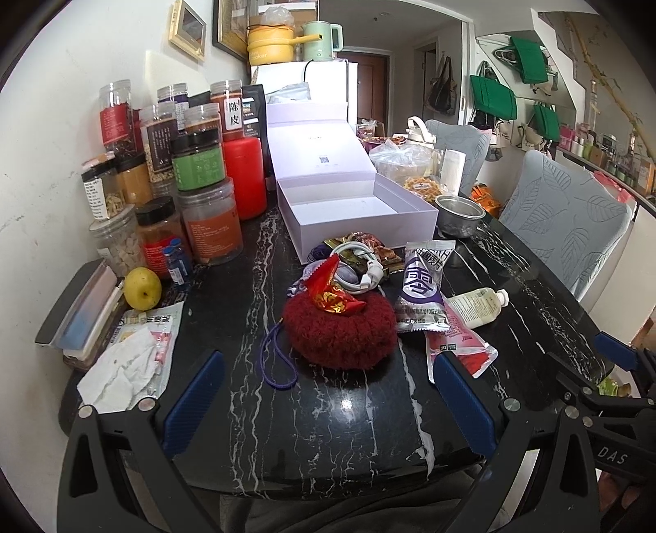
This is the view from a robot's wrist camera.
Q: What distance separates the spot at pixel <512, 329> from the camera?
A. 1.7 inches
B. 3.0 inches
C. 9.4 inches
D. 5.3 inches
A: C
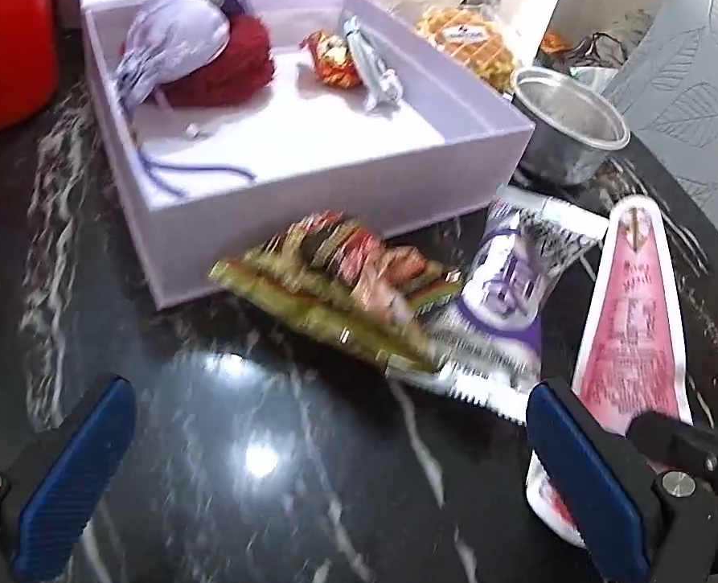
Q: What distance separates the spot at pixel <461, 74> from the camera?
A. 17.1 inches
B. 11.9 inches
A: B
